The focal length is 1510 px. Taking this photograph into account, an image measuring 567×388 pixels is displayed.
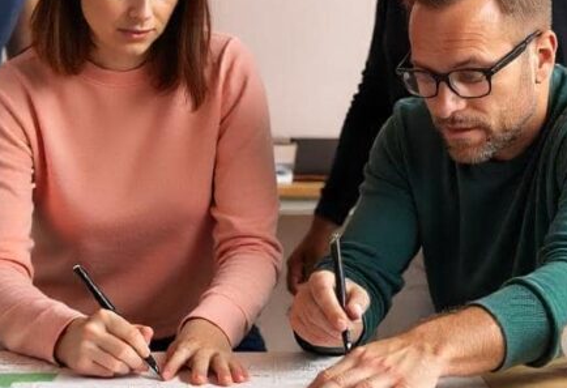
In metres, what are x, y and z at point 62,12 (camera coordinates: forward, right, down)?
(2.12, -0.31, -0.26)

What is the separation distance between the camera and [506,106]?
6.38ft

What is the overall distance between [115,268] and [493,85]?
592 mm

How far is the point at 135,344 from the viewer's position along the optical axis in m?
1.79

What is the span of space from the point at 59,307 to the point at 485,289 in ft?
1.89

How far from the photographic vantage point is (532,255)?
1993 mm

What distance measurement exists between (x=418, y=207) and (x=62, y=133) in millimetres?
508

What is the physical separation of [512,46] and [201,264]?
0.55 meters

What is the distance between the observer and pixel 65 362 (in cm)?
183

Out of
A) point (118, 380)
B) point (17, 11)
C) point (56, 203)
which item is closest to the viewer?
point (118, 380)

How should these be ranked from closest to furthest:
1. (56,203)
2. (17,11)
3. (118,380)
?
(118,380) → (56,203) → (17,11)

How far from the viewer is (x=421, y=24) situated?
1.96 meters

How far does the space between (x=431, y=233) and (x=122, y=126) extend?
460mm

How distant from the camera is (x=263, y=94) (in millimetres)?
2185

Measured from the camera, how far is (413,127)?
6.94ft

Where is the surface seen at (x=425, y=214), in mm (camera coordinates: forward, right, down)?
(2093, 197, 29)

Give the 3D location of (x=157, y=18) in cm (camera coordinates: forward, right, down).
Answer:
(206, -17, -24)

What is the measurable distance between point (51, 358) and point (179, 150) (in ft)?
1.29

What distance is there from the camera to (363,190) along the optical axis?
2.13 metres

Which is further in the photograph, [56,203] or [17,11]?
[17,11]

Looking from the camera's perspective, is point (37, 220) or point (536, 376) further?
point (37, 220)

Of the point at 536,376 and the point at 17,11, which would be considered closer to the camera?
the point at 536,376

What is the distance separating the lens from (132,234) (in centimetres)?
211
